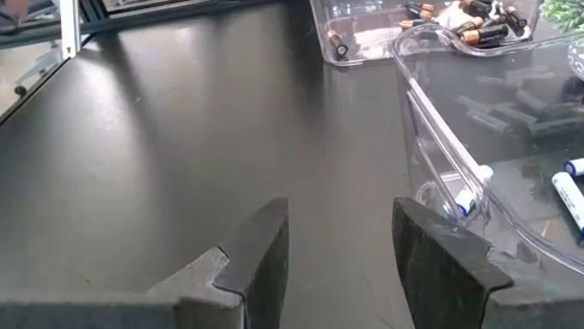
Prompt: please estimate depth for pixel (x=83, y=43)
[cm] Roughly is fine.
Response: About 64 cm from the camera.

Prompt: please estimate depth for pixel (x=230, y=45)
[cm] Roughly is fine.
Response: About 52 cm from the camera.

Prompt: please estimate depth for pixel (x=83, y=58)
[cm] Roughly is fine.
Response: About 58 cm from the camera.

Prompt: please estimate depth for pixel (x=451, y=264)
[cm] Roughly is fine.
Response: About 7 cm from the camera.

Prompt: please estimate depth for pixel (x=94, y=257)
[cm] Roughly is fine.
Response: About 25 cm from the camera.

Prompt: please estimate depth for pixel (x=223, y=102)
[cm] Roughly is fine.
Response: About 39 cm from the camera.

